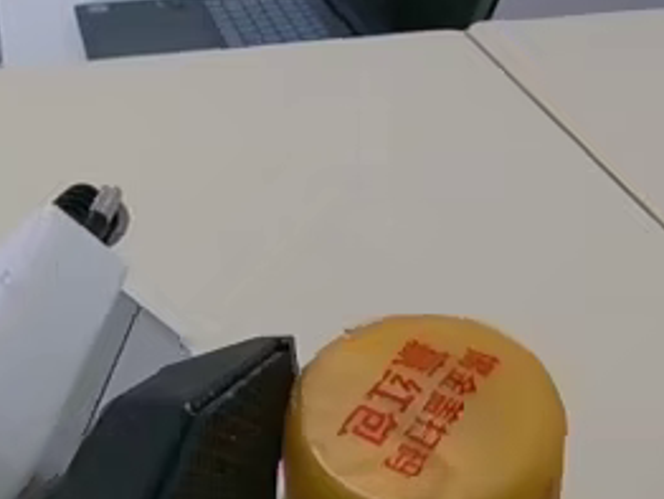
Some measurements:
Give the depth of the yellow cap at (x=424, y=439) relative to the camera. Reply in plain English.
The yellow cap at (x=424, y=439) has a depth from the camera of 91 millimetres.
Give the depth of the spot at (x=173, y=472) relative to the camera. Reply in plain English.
The spot at (x=173, y=472) has a depth from the camera of 72 millimetres.
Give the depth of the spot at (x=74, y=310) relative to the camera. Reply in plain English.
The spot at (x=74, y=310) has a depth from the camera of 116 millimetres.
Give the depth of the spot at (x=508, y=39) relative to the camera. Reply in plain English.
The spot at (x=508, y=39) has a depth from the camera of 574 millimetres.
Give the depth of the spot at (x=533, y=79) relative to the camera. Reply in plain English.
The spot at (x=533, y=79) has a depth from the camera of 526 millimetres.
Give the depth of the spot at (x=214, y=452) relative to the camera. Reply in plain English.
The spot at (x=214, y=452) has a depth from the camera of 79 millimetres.
